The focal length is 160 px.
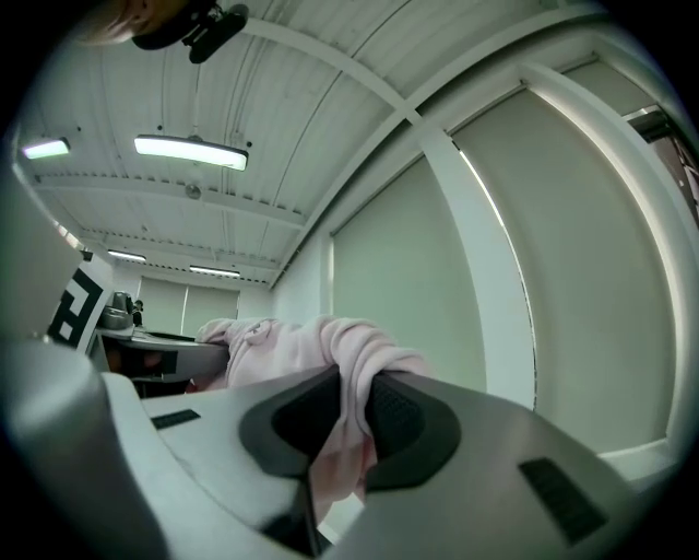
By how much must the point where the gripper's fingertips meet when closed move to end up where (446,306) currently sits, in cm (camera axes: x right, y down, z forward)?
(57.0, 7.5, 79.7)

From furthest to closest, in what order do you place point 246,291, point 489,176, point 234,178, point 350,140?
point 246,291 > point 234,178 > point 350,140 > point 489,176

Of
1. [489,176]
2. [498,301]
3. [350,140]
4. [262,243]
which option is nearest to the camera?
[498,301]

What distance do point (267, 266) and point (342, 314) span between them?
111.99 inches

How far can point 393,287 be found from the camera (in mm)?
1274

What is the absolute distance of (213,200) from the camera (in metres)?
1.61

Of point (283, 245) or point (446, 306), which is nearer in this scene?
point (446, 306)

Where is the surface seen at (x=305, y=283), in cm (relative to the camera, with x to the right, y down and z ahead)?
(-73.4, -2.3, 252.0)

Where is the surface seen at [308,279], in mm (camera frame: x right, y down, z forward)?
(-653, -88, 2419)

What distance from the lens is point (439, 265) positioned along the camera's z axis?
976 millimetres

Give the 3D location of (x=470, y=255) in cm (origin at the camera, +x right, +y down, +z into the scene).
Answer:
(59.9, -15.2, 72.5)

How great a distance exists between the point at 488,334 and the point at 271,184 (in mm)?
2490

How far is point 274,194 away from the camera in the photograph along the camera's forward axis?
191.1cm

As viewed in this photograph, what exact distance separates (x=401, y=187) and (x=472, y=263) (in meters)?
1.00

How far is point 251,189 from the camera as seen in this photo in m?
1.77

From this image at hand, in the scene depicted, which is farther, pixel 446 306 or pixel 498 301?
pixel 446 306

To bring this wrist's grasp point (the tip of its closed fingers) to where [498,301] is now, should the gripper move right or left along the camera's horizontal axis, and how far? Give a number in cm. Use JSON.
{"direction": "right", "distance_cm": 65.9}

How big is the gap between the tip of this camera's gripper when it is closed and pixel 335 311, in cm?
187.9

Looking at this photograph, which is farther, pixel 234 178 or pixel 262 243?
pixel 262 243

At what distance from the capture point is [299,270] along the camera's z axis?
286.5 cm

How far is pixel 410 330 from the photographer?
42.78 inches

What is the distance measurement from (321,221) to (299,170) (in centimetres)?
80.0

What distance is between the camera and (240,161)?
108.4 centimetres

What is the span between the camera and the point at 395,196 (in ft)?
4.52

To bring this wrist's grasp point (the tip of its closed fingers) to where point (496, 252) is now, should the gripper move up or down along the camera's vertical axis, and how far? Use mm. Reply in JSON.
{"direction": "up", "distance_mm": 209}

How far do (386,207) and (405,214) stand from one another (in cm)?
29.7

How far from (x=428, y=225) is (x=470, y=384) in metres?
1.03
